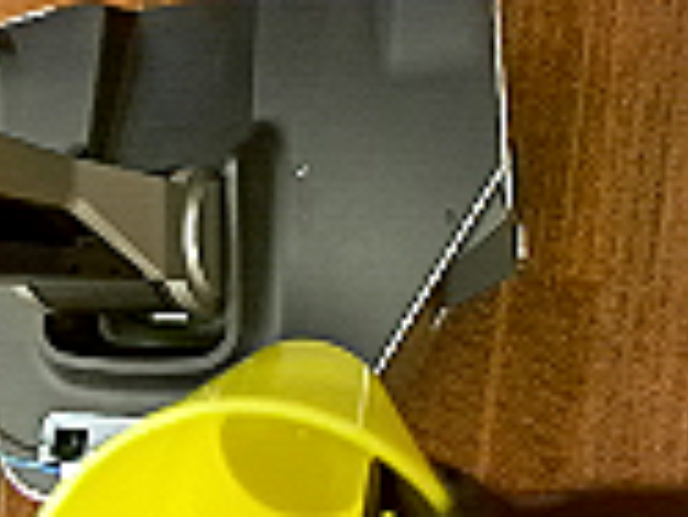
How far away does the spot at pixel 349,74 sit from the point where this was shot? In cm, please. 45.0
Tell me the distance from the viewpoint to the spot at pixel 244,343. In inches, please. 16.4
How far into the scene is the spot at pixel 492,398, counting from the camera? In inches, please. 26.5
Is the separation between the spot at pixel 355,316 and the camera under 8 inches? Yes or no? No.
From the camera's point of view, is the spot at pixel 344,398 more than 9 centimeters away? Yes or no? Yes.
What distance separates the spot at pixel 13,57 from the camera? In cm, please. 56.5
